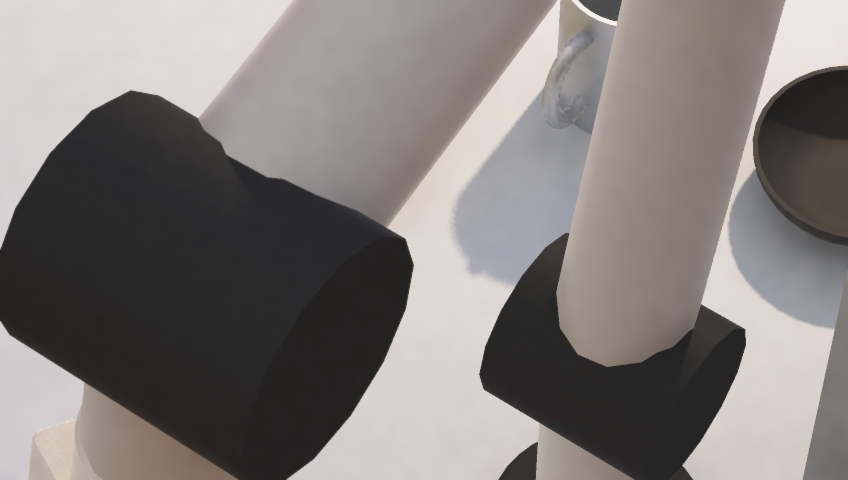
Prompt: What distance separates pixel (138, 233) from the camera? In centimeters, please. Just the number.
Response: 83.6

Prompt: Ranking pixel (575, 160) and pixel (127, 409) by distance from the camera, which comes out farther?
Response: pixel (575, 160)

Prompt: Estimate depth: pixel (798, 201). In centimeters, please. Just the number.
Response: 164.3

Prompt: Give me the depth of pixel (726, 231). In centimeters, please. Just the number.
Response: 163.8

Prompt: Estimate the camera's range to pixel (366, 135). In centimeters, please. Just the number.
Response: 86.8

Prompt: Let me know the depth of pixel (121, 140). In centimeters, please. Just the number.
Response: 85.2

